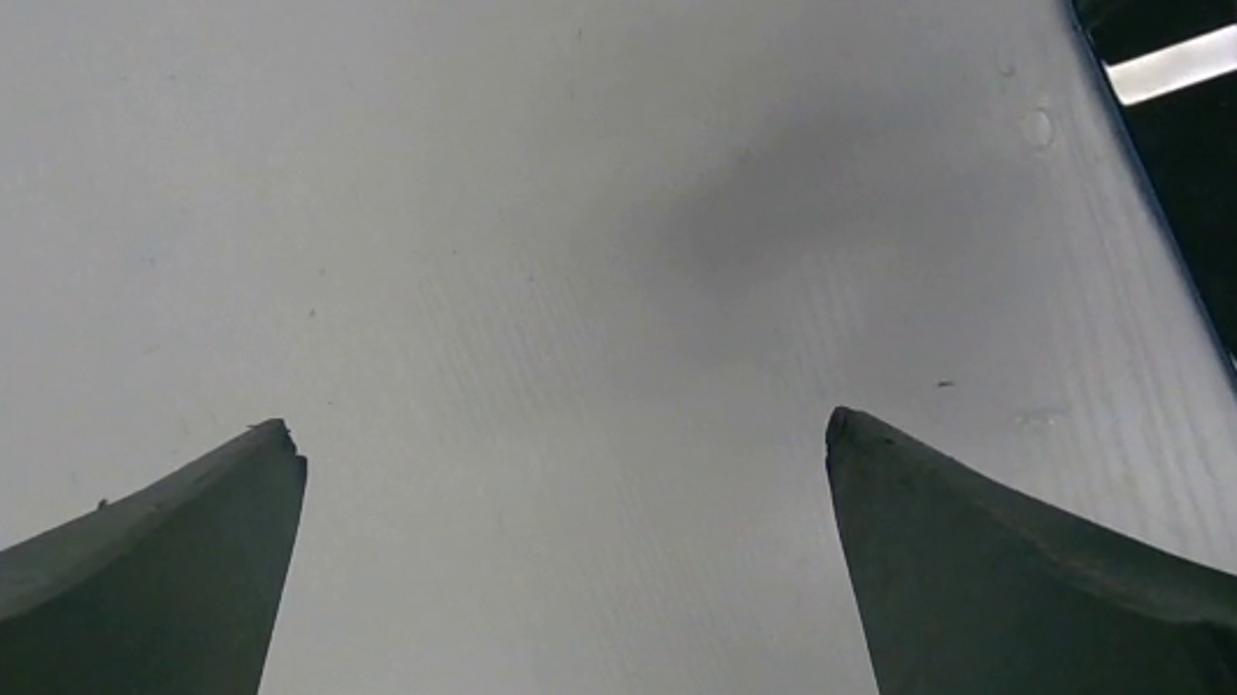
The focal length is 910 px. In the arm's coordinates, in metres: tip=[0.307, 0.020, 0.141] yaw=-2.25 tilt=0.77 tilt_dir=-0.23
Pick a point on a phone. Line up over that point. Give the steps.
Phone: at (1191, 5)
Spot straight below the gripper: (737, 304)
Offset right in the image ~ 0.103 m
Offset up in the image ~ 0.077 m
Image right, in the arm's axes = (cos(yaw), sin(yaw)) = (cos(-2.25), sin(-2.25)) = (-0.628, -0.778)
Image up, in the arm's axes = (-sin(yaw), cos(yaw)) = (0.778, -0.628)
Move = offset right * image right + offset up * image up = 0.103 * (-0.628, -0.778) + 0.077 * (0.778, -0.628) = (-0.005, -0.128) m
New position = tip + move = (0.307, 0.020) + (-0.005, -0.128) = (0.302, -0.108) m
Distance to move = sqrt((-0.005)**2 + (-0.128)**2) = 0.128 m
Already lined up (within 0.02 m)? 0.128 >= 0.02, so no
